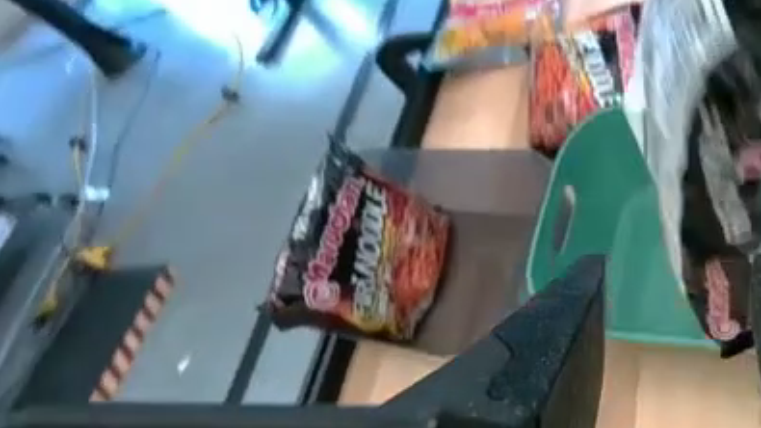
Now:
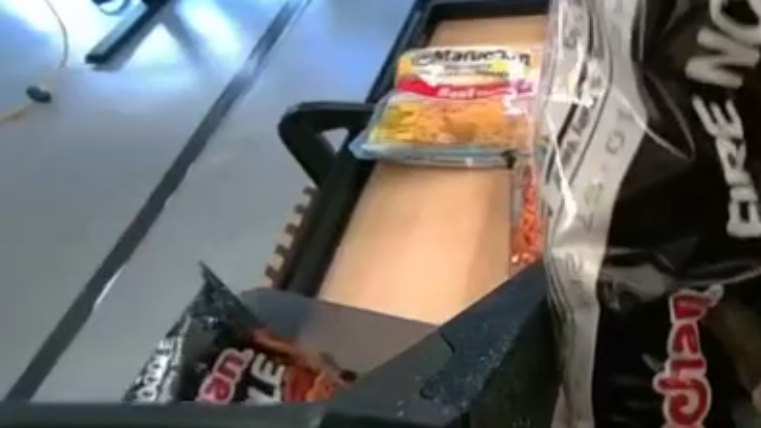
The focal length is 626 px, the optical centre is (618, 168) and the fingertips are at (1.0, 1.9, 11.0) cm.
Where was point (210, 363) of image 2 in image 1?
[340, 184]
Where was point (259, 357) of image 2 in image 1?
[369, 183]
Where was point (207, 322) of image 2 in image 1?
[336, 164]
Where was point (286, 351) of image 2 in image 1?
[388, 184]
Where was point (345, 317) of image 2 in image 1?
[432, 159]
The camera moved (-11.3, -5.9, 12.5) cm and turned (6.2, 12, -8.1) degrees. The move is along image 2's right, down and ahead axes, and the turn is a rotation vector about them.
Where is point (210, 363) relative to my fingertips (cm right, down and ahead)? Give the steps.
Same point in image 1: (340, 184)
Lens distortion: small
With the camera's turn undone = (340, 184) rotated by (-6.2, -12, 8.1) degrees = (158, 204)
Disparity in y = 204 − 363 = -159 px
Pixels from centre = 204 − 168 = 36 px
Depth = (focal length × move down − pixels from centre × move ahead) / disparity = (626 × (-5.9) − 36 × 12.5) / (-159) = (-3693.4 − 450) / (-159) = -4143.4 / (-159) = 26.1 cm
Right of the camera ≈ -17.2 cm
Down from the camera ≈ 8.2 cm
From the fingertips = (right, down, depth) − fingertips = (-17.2, 8.2, 26.1) − (1.0, 1.9, 11.0) = (-18.2, 6.3, 15.1) cm
Between the fingers? no
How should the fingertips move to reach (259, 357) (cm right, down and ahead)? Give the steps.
Same point in image 1: (369, 183)
Lens distortion: small
With the camera's turn undone = (369, 183) rotated by (-6.2, -12, 8.1) degrees = (194, 207)
Disparity in y = 207 − 357 = -150 px
Pixels from centre = 207 − 168 = 39 px
Depth = (focal length × move down − pixels from centre × move ahead) / disparity = (626 × (-5.9) − 39 × 12.5) / (-150) = (-3693.4 − 487.5) / (-150) = -4180.9 / (-150) = 27.9 cm
Right of the camera ≈ -16.2 cm
Down from the camera ≈ 8.5 cm
From the fingertips = (right, down, depth) − fingertips = (-16.2, 8.5, 27.9) − (1.0, 1.9, 11.0) = (-17.2, 6.6, 16.9) cm
Between the fingers? no
